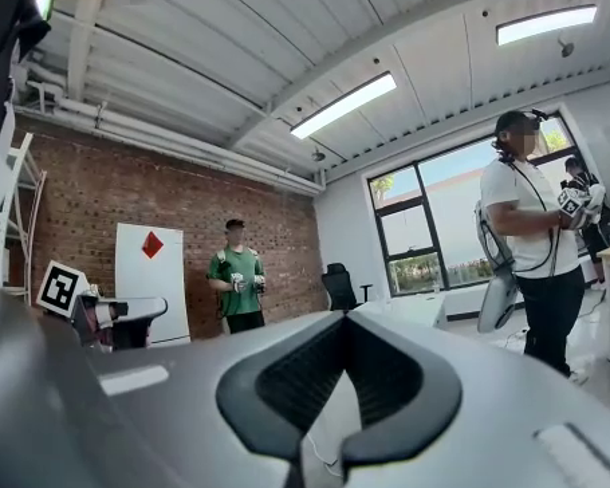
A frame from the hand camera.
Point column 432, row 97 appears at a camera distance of one hundred seventy-three centimetres.
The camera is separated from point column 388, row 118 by two hundred twenty centimetres.
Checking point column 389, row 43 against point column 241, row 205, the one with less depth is point column 389, row 43.
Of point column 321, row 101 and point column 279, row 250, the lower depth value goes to point column 321, row 101.
